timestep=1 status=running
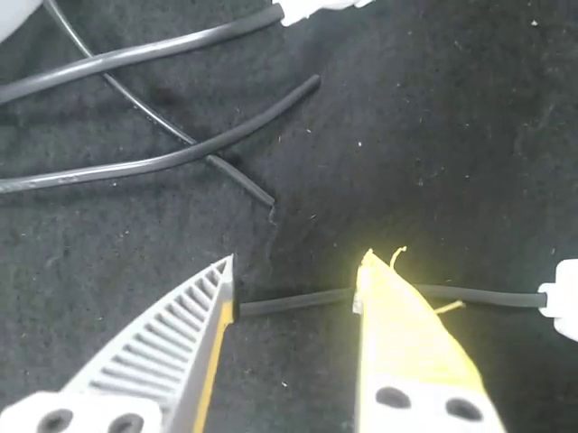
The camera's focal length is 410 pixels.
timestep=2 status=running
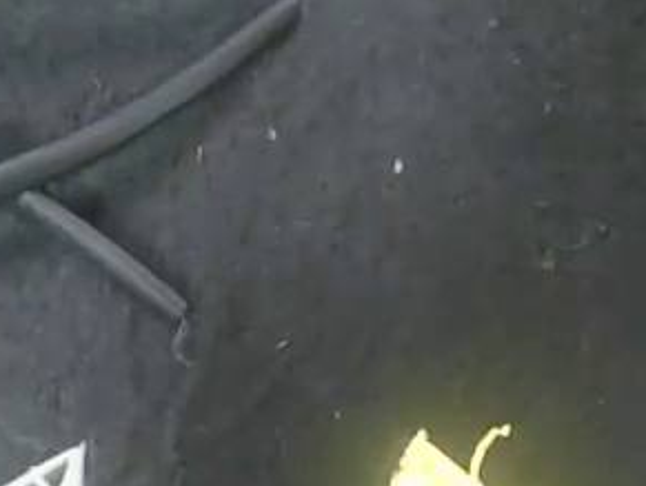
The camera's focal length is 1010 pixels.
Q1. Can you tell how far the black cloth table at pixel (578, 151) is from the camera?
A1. 0.159 metres.

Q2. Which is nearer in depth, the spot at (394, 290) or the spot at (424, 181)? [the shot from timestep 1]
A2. The spot at (394, 290).

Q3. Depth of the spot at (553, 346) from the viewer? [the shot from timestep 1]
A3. 0.151 metres.

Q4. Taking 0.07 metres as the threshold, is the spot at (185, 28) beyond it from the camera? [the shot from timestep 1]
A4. Yes.

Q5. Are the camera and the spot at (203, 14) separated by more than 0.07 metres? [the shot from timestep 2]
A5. Yes.

